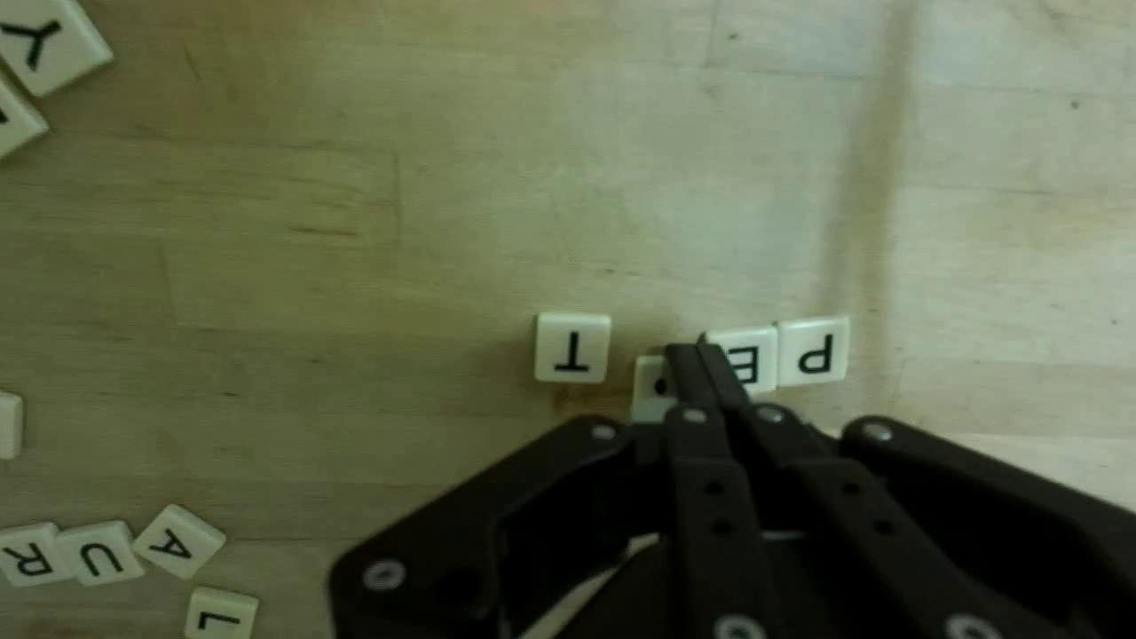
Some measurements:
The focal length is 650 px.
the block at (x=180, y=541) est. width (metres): 0.02
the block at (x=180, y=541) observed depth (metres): 0.19
